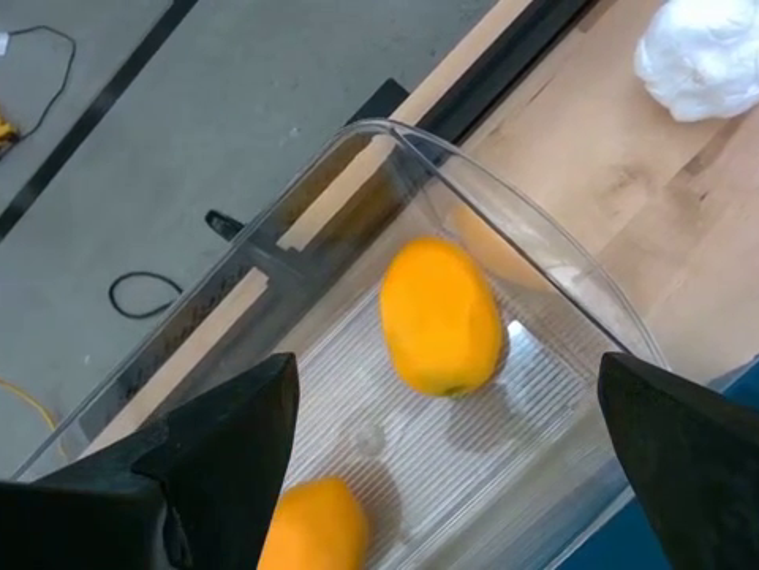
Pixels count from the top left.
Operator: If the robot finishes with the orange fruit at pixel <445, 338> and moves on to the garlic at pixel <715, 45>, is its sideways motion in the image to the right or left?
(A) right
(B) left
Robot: (A)
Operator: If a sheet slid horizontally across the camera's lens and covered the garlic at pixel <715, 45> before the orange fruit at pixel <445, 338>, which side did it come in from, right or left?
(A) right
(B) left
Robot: (A)
